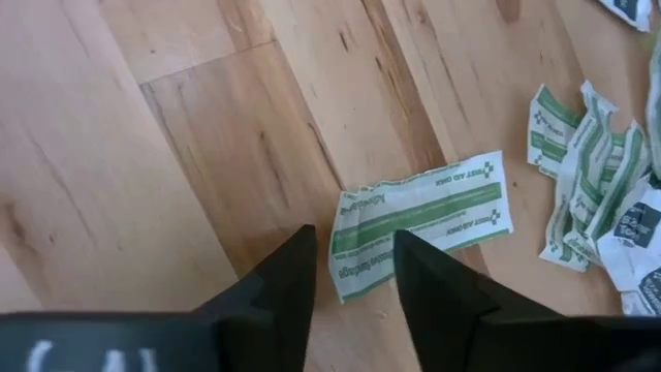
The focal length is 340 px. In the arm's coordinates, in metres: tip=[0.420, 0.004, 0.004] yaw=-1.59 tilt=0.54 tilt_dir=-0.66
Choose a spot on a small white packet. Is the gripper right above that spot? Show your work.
Small white packet: at (634, 16)
Going straight down, the gripper lands at: (363, 247)
Offset right in the image ~ 0.151 m
Offset up in the image ~ 0.110 m
Image right, in the arm's axes = (cos(yaw), sin(yaw)) = (cos(-1.59), sin(-1.59)) = (-0.019, -1.000)
Image up, in the arm's axes = (-sin(yaw), cos(yaw)) = (1.000, -0.019)
Move = offset right * image right + offset up * image up = 0.151 * (-0.019, -1.000) + 0.110 * (1.000, -0.019) = (0.107, -0.153) m
Target = tip + move = (0.420, 0.004) + (0.107, -0.153) = (0.527, -0.149) m
Distance to move = sqrt(0.107**2 + (-0.153)**2) = 0.187 m
Lined up (within 0.02 m)? 0.187 >= 0.02, so no
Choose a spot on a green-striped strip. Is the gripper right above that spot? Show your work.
Green-striped strip: at (354, 237)
Going straight down, the gripper lands at: (363, 247)
Offset right in the image ~ -0.004 m
Offset up in the image ~ 0.004 m
Image right, in the arm's axes = (cos(yaw), sin(yaw)) = (cos(-1.59), sin(-1.59)) = (-0.019, -1.000)
Image up, in the arm's axes = (-sin(yaw), cos(yaw)) = (1.000, -0.019)
Move = offset right * image right + offset up * image up = -0.004 * (-0.019, -1.000) + 0.004 * (1.000, -0.019) = (0.004, 0.004) m
Target = tip + move = (0.420, 0.004) + (0.004, 0.004) = (0.424, 0.008) m
Distance to move = sqrt(0.004**2 + 0.004**2) = 0.006 m
Lined up (within 0.02 m)? 0.006 < 0.02, so yes
